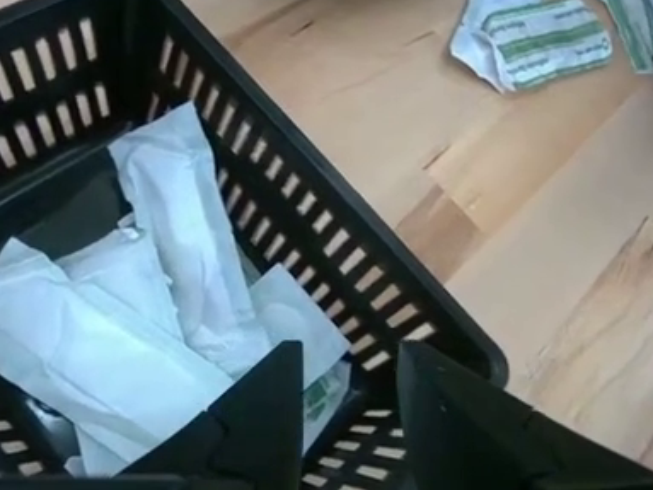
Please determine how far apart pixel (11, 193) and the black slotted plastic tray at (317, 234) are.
around 99 millimetres
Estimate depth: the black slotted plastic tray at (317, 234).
around 162 millimetres
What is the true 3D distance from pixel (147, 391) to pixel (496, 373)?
around 91 millimetres
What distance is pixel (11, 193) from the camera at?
around 172 millimetres
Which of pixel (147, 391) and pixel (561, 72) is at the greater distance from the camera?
pixel (561, 72)
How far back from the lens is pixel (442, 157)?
around 237 millimetres
